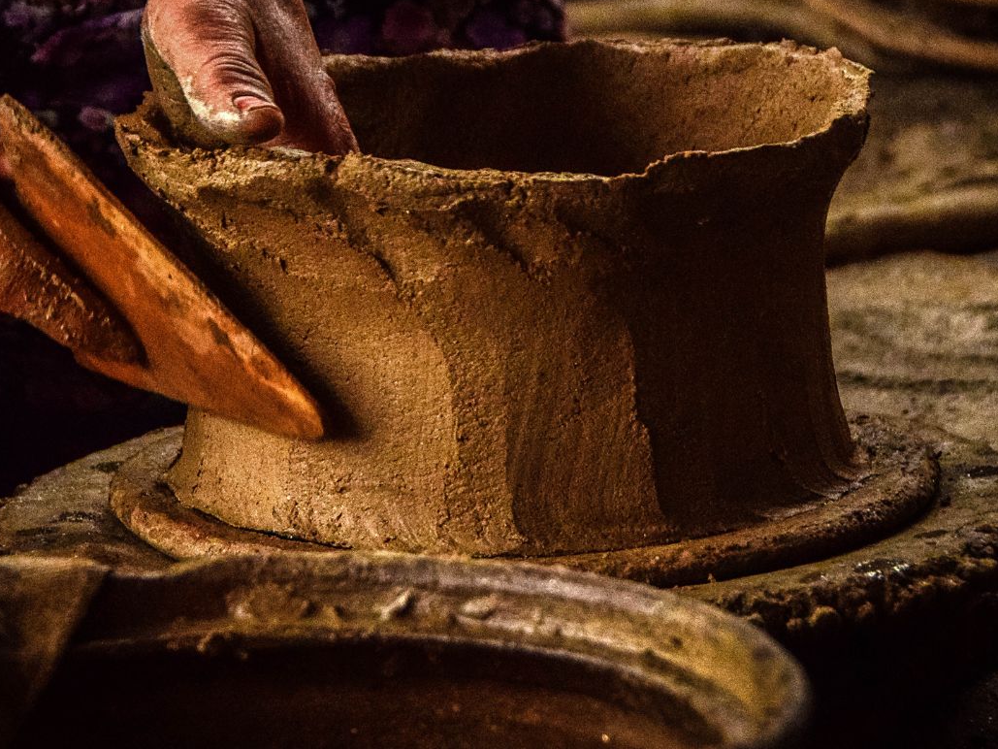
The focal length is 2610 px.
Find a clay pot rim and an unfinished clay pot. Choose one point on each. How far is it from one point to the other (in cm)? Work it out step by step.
Clay pot rim: at (502, 181), depth ≈ 80.4 cm
Unfinished clay pot: at (535, 296), depth ≈ 82.6 cm
Gap in the image plane ≈ 3.7 cm
Depth gap = 82.6 - 80.4 = 2.2 cm
Straight-line distance = √(gap in the image plane² + depth gap²) = √(3.7² + 2.2²) = 4.3 cm
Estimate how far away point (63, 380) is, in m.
1.14
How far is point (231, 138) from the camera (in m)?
0.84
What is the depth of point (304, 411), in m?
0.84
